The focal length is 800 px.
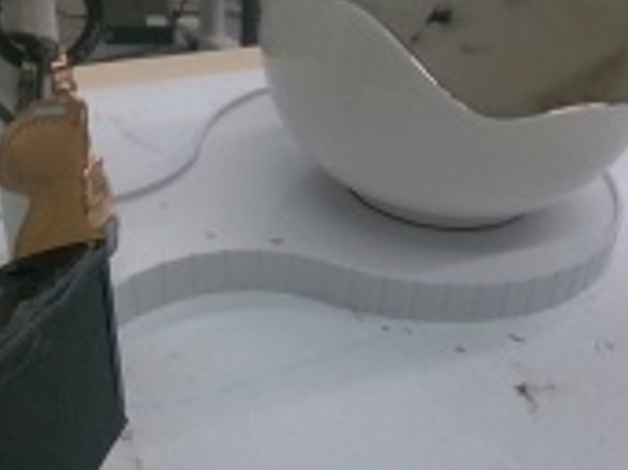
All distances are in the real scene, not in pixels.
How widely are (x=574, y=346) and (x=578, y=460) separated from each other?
50 millimetres

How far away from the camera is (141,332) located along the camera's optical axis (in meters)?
0.241

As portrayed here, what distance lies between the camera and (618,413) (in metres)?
0.227

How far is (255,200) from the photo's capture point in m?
0.287

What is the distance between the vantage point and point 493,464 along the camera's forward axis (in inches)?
8.15

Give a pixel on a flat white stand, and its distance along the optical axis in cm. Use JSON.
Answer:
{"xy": [321, 266], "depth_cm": 25.8}

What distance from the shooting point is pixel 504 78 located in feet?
0.924

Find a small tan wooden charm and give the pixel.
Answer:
(49, 174)

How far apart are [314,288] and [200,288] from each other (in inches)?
1.44

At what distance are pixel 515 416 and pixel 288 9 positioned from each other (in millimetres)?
140

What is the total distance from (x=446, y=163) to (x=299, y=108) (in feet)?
0.173

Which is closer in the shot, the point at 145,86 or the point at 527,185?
the point at 527,185

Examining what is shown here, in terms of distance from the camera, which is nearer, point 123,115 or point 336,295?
point 336,295

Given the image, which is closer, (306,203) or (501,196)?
(501,196)

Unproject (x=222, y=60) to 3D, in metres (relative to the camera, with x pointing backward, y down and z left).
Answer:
(-0.433, -0.092, 0.048)

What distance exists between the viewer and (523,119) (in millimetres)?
227

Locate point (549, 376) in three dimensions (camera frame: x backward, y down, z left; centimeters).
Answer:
(-23.9, 4.3, -7.2)

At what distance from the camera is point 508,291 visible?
25.8 centimetres

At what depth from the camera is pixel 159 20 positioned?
2213 mm
